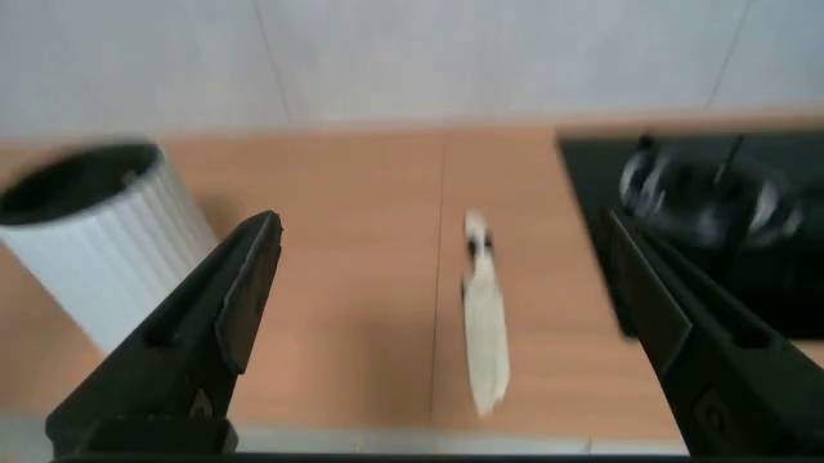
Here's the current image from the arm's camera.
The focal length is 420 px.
Query: The knife: how wide?
Options: 43 mm | 22 mm
Result: 43 mm
Query: Is the knife nearer the camera than the holder, or is it the reverse?
Options: the holder | the knife
Result: the holder
Query: Tell me how far it is between the knife and the holder.
Options: 141 mm | 225 mm | 358 mm | 570 mm
Result: 358 mm
